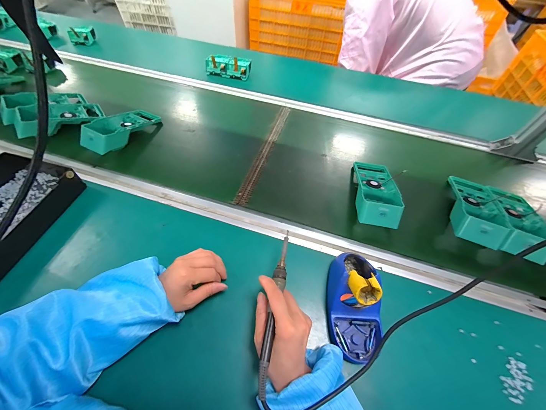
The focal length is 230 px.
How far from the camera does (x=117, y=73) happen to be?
2.669 ft

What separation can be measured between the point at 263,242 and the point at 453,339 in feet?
1.15

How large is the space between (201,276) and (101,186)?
1.138 feet

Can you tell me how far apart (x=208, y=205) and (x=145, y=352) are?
26.9 cm

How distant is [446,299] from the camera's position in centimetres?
26.4

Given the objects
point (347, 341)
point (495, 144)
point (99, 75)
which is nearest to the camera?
point (347, 341)

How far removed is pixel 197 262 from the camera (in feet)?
1.15

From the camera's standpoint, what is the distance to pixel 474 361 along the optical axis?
35.1 centimetres

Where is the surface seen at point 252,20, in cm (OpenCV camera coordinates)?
(-12.8, -114.6, 143.9)

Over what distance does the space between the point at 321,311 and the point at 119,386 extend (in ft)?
1.01

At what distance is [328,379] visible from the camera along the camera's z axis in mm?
277

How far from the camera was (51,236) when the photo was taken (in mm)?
435

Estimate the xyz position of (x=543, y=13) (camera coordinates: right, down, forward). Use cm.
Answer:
(195.7, -138.3, 167.4)

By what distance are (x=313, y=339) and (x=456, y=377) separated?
225 mm

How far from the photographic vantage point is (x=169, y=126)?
644mm

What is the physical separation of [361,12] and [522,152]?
27.43 inches

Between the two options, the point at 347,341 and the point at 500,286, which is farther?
the point at 500,286

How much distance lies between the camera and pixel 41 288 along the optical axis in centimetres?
37.7

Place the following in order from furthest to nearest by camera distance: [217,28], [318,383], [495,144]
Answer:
[217,28]
[495,144]
[318,383]

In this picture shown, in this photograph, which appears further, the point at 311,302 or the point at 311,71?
the point at 311,71

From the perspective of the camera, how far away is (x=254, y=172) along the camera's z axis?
553 millimetres

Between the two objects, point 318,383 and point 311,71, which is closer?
point 318,383

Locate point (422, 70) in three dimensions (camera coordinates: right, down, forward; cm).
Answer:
(56.7, -50.7, 87.6)
